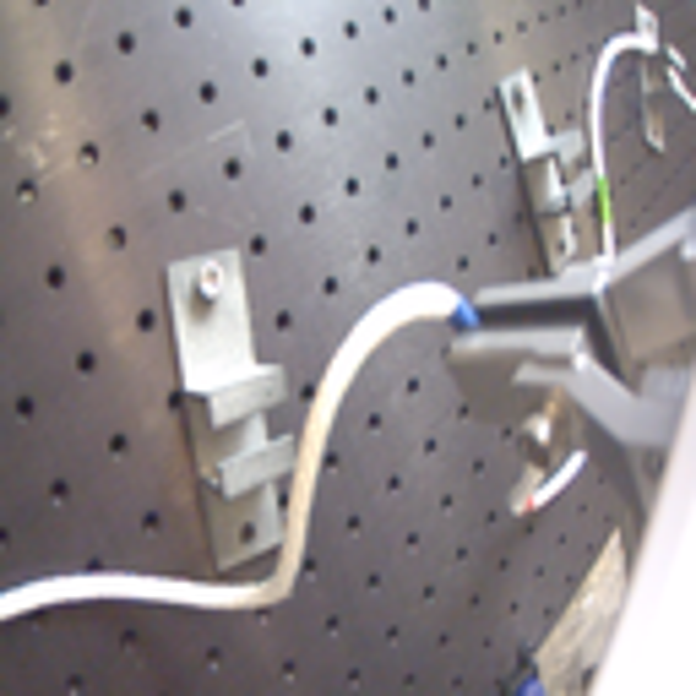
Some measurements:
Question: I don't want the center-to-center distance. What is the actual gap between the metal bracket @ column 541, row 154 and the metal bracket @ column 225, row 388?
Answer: 16.3 cm

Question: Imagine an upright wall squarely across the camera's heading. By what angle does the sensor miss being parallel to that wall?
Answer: 57°

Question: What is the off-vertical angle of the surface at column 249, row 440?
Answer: 85°

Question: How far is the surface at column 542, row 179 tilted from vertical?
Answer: 86°

